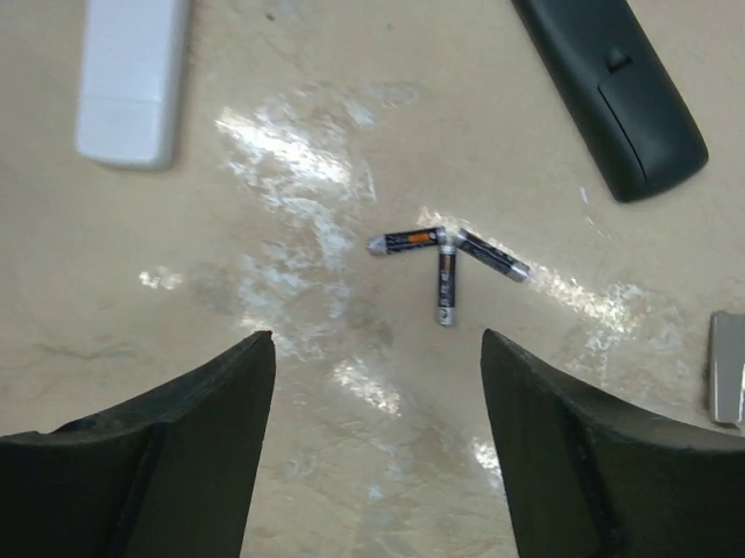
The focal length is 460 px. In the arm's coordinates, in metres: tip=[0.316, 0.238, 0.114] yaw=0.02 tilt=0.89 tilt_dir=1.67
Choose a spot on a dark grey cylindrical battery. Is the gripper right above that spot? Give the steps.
Dark grey cylindrical battery: at (446, 270)
Going straight down, the gripper lands at: (398, 320)
Error right in the image ≈ 0.026 m
Error up in the image ≈ 0.027 m
Image right, in the arm's axes = (cos(yaw), sin(yaw)) = (cos(0.02), sin(0.02)) = (1.000, 0.020)
Image up, in the arm's axes = (-sin(yaw), cos(yaw)) = (-0.020, 1.000)
Move = error right · image right + error up · image up = 0.026 · (1.000, 0.020) + 0.027 · (-0.020, 1.000) = (0.025, 0.028) m
Goal = tip + move = (0.316, 0.238) + (0.025, 0.028) = (0.341, 0.266) m
Length of the move = √(0.025² + 0.028²) = 0.038 m
Lined up (within 0.02 m)? 0.038 ≥ 0.02, so no
